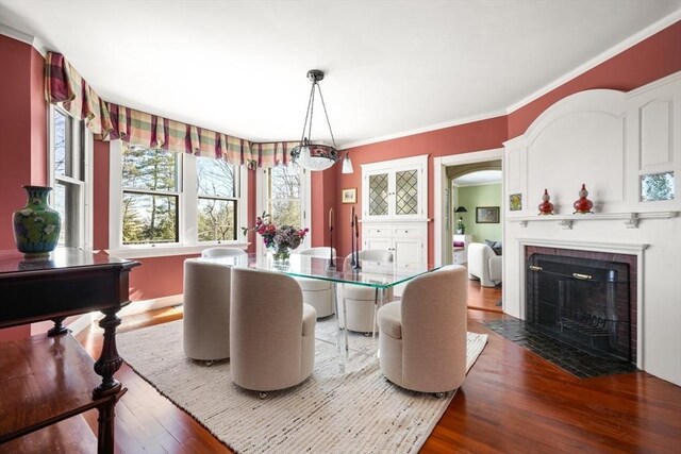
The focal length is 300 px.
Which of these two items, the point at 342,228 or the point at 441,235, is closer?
the point at 441,235

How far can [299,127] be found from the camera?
432 cm

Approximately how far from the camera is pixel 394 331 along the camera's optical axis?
6.50 ft

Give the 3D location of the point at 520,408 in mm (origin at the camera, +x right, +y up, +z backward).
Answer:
(1109, -1119, -1843)

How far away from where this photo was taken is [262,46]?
236 centimetres

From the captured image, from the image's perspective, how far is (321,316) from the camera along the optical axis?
3467 mm

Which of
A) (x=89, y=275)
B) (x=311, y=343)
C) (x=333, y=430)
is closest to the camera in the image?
(x=89, y=275)

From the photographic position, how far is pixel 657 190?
7.24ft

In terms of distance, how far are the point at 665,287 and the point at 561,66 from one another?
6.60ft

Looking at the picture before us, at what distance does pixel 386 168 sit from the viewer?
474 cm

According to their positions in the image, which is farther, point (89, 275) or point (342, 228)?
point (342, 228)

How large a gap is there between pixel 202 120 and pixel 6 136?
2.15m

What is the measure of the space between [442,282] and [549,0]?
1.94 m

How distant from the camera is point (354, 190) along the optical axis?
512 centimetres

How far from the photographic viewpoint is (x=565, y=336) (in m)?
2.88

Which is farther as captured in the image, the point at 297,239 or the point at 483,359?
the point at 297,239

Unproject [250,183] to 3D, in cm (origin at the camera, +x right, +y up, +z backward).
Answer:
(-151, 73, -502)

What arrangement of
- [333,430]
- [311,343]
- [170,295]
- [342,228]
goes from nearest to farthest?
[333,430] → [311,343] → [170,295] → [342,228]

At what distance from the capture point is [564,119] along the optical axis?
114 inches

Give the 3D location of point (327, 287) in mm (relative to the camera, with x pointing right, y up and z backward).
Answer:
(-152, -692, -3416)

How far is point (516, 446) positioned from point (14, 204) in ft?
11.5

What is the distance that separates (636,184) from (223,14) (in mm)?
3277

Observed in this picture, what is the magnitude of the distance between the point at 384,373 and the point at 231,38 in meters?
2.71
